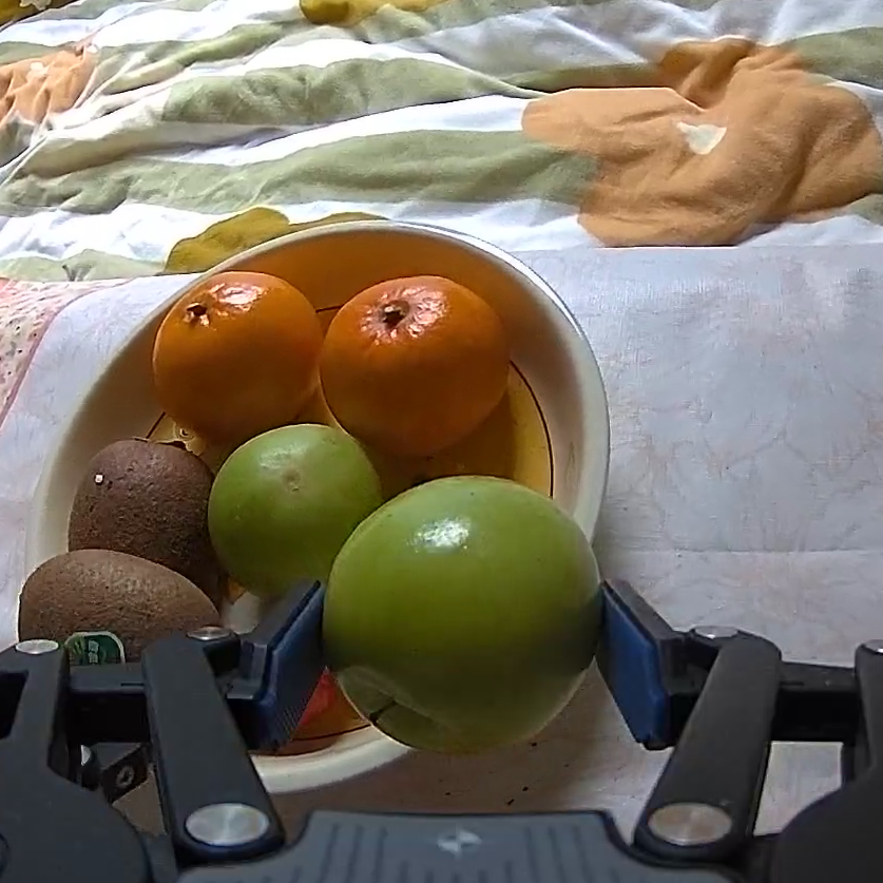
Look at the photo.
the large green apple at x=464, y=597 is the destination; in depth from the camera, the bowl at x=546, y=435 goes closer
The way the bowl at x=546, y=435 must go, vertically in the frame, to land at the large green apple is down.
